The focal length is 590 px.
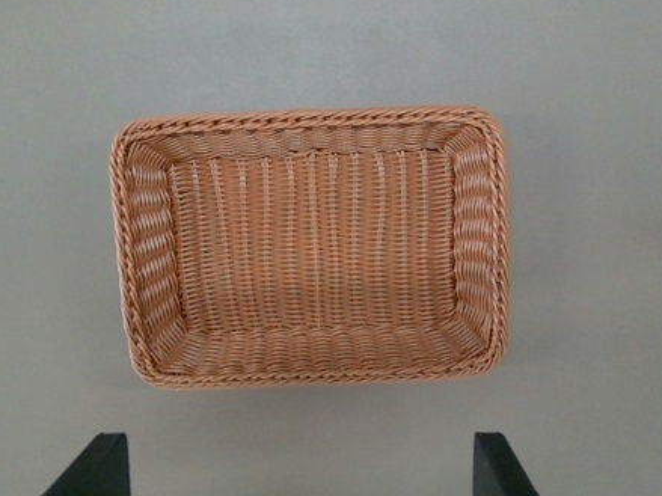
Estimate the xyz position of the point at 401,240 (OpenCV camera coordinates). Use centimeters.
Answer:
(6.9, -0.8, 57.2)

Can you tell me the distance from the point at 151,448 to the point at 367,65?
0.443 meters

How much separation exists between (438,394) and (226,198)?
0.291 metres

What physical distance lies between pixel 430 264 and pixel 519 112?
170mm

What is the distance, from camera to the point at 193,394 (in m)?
0.601

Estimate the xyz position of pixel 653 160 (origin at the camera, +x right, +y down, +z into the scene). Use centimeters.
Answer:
(31.7, -8.6, 56.3)

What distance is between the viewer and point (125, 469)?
15.2 centimetres

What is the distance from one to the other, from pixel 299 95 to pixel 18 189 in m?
0.287

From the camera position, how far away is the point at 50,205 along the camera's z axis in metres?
0.569

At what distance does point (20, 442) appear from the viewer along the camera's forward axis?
2.002 ft

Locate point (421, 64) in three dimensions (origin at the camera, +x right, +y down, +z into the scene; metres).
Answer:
(0.086, -0.175, 0.547)

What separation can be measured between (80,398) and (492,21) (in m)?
0.552

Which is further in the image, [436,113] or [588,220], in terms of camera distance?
[588,220]

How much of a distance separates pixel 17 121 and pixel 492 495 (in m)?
0.569

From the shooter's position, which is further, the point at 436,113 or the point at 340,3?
the point at 340,3

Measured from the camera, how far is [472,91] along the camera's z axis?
552 mm

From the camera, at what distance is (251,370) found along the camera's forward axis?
0.544 meters

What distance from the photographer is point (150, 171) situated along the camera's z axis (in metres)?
0.539

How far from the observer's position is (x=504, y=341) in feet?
1.749

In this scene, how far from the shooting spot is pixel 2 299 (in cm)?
58.5

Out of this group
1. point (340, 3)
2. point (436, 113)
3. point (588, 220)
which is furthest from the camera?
point (588, 220)

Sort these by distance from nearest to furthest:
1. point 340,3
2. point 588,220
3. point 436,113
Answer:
point 436,113 < point 340,3 < point 588,220

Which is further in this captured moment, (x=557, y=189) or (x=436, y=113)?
(x=557, y=189)
